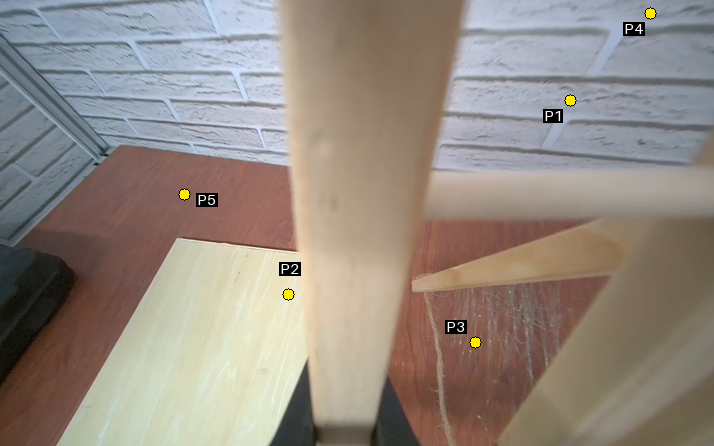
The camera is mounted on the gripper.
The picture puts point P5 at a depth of 465 mm.
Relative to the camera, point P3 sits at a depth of 306 mm.
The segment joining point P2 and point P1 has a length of 397 mm.
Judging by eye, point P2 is 350 mm from the camera.
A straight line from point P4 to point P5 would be 626 mm long.
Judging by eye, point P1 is 296 mm from the camera.
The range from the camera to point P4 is 232 mm.
